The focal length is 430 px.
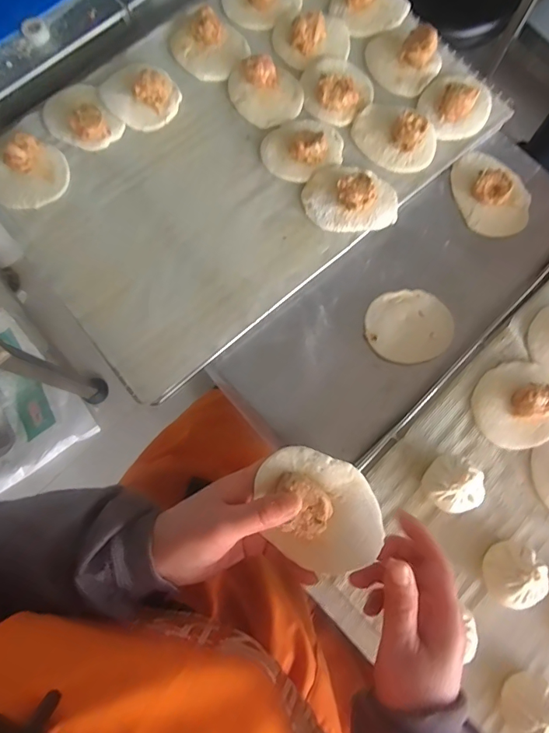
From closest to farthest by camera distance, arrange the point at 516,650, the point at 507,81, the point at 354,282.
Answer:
the point at 516,650
the point at 354,282
the point at 507,81

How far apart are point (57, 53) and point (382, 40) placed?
423mm

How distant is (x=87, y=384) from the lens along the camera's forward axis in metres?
1.243

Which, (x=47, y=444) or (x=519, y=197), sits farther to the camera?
(x=47, y=444)

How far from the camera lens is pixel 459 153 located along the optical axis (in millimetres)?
544

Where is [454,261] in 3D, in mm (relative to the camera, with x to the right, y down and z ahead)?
(227, -132, 547)

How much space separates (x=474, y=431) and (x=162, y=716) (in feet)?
1.233

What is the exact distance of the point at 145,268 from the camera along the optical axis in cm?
51.5

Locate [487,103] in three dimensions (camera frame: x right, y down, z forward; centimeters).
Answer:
(27.1, -33.4, 55.2)

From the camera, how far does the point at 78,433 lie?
1229 mm

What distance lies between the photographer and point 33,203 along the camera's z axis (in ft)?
1.715

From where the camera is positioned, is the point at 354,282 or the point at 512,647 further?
the point at 354,282

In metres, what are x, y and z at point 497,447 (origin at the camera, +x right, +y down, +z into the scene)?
(0.235, 0.085, 0.459)

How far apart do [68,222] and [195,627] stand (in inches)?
17.85

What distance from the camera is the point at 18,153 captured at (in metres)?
0.509

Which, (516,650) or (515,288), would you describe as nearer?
(516,650)

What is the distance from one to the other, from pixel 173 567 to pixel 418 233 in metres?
0.466

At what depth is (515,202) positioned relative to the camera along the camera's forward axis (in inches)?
21.46

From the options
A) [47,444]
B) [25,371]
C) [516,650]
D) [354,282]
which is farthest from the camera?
[47,444]

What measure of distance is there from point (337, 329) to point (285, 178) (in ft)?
0.644

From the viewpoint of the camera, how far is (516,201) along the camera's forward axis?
54.6 centimetres

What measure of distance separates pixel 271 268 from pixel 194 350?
5.18 inches

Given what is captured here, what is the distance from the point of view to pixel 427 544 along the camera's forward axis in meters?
0.328
